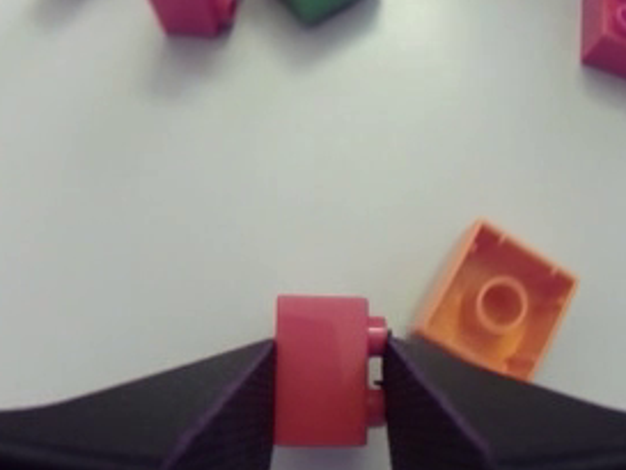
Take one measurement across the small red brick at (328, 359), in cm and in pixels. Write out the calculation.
True span ≈ 3.6 cm
Edge pixels: (326, 445), (331, 296)
Apparent span = √((331 - 326)² + (445 - 296)²) = 149 px
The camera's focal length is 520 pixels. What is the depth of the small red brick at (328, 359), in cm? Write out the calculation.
Distance from the camera = focal length × true span / apparent span = 520 × 3.6 / 149 = 12.6 cm
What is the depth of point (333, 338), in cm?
12.2
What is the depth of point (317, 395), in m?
0.117
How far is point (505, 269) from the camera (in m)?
0.124
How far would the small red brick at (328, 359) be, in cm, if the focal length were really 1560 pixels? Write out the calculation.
Distance from the camera = focal length × true span / apparent span = 1560 × 3.6 / 149 = 37.7 cm
